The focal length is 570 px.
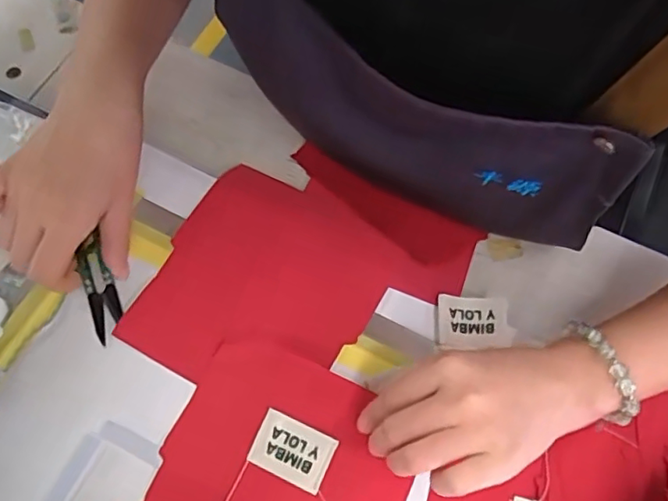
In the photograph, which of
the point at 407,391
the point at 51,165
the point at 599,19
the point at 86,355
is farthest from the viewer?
the point at 86,355

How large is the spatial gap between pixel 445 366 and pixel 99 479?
22.9 cm

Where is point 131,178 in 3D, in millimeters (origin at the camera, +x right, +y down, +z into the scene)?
(-134, -48, 387)

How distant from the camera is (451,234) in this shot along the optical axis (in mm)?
434

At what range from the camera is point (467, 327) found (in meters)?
0.390

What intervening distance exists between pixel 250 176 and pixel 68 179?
0.139 meters

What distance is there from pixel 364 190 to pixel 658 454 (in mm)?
275

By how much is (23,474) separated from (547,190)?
1.196 ft

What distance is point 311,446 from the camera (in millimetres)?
358

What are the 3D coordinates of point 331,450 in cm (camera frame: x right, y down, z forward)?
(-0.1, 12.5, 35.6)

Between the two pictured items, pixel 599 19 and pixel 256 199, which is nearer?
pixel 599 19

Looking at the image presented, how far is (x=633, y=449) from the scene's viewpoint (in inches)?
13.93

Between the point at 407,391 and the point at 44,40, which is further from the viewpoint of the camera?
the point at 44,40

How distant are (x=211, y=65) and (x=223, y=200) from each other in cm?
12.6

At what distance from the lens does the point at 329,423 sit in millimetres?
362

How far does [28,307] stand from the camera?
15.97 inches

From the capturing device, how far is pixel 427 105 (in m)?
0.267

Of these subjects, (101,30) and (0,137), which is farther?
(0,137)

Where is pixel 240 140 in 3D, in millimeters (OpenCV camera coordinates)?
(-76, -90, 474)

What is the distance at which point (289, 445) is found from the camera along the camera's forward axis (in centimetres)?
36.0

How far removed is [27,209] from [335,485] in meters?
0.253

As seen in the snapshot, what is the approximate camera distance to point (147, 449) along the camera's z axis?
368 millimetres

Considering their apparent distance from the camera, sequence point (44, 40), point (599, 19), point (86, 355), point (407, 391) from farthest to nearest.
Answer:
point (44, 40)
point (86, 355)
point (407, 391)
point (599, 19)
